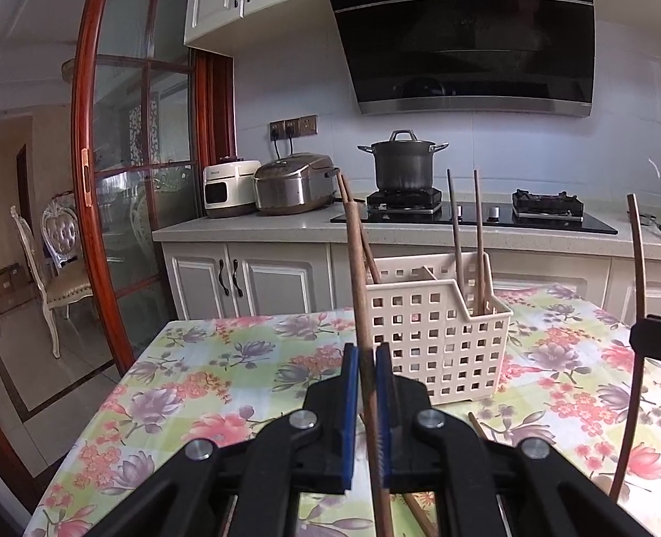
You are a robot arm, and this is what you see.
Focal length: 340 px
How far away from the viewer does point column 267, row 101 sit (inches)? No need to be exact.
Somewhere near 59 in.
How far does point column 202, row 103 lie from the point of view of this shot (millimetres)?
1501 mm, roughly.
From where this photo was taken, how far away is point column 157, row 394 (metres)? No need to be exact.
0.38 m, roughly.
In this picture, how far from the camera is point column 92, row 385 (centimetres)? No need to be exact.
Close to 156 cm.
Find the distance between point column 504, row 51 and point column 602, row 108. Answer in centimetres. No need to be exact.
approx 48 cm
